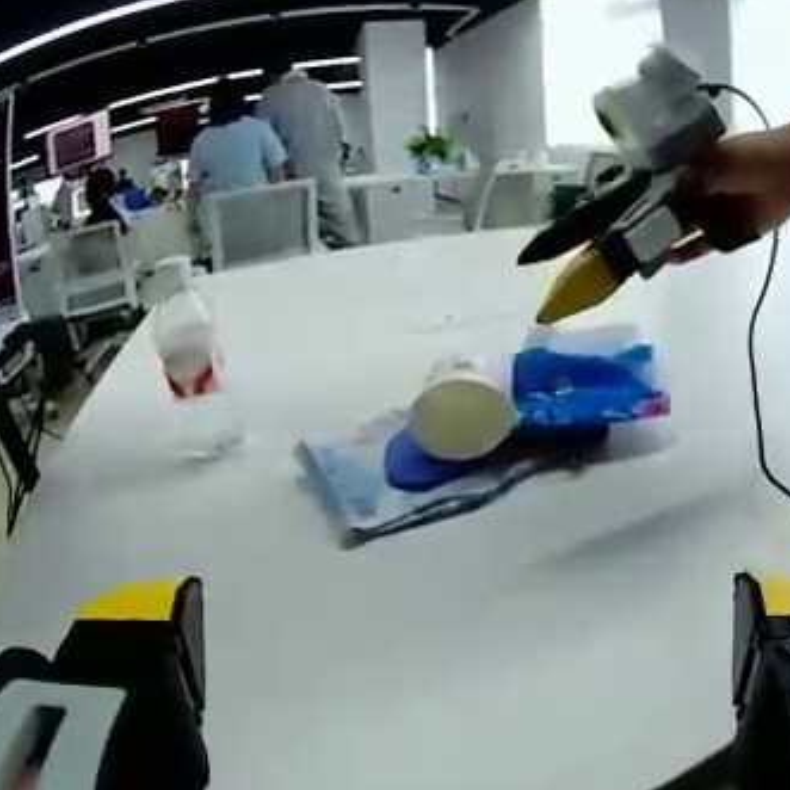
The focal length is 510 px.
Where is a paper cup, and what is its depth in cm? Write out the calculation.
Pixel: (464, 414)
Opposite edges: (426, 447), (497, 376)
Apparent span = √((497 - 426)² + (447 - 376)²) = 100 px
True span ≈ 7.6 cm
Distance from the camera = focal length × true span / apparent span = 510 × 7.6 / 100 = 38.8 cm
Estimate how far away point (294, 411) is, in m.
0.488
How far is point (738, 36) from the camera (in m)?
2.177
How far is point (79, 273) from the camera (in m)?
2.210
